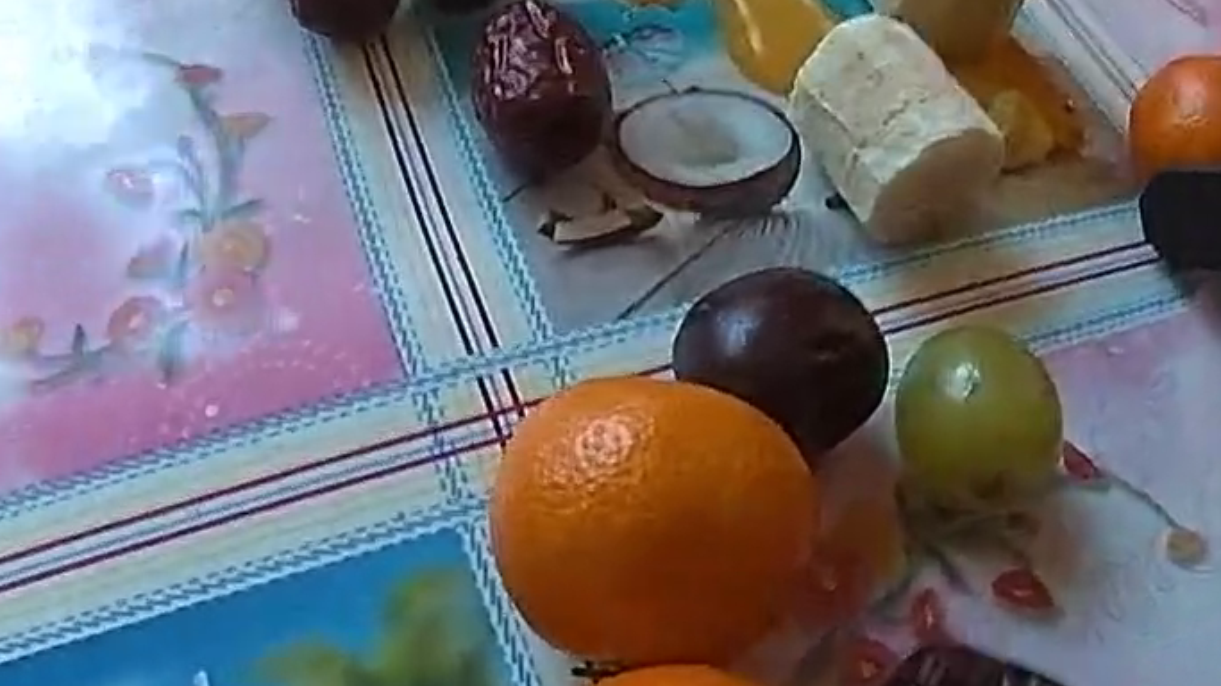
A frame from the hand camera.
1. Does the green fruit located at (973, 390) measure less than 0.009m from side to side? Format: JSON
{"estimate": false}
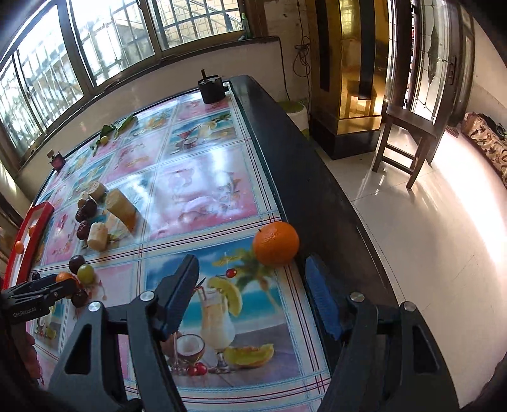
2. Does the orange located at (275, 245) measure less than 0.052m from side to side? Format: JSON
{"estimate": true}
